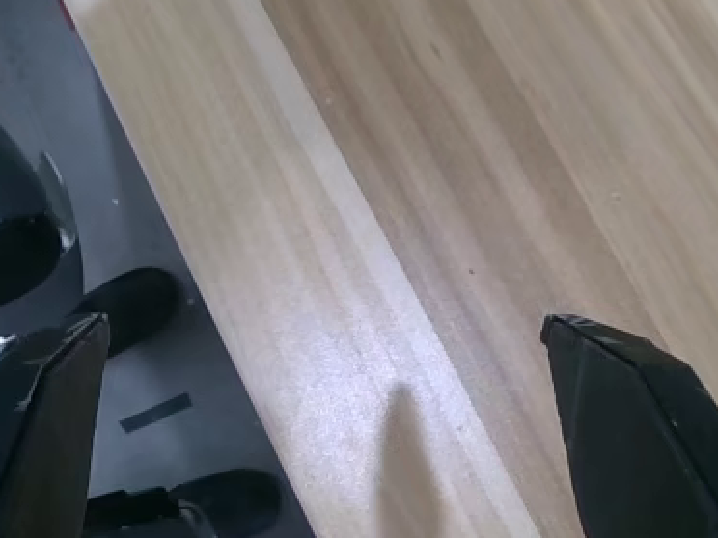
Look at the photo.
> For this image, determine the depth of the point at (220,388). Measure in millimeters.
Around 753 mm.
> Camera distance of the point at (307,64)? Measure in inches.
Its depth is about 8.9 in.
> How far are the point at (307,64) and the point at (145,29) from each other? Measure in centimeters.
The distance is about 5.0 cm.
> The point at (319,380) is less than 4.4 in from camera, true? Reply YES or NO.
NO
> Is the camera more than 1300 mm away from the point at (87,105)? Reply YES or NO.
NO
